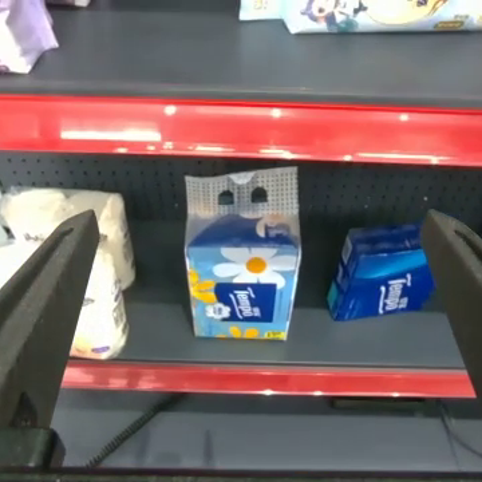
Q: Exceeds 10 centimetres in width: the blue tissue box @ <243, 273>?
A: yes
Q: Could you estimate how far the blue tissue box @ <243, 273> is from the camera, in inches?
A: 20.9 inches
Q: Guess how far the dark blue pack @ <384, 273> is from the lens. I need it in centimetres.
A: 58.3 centimetres
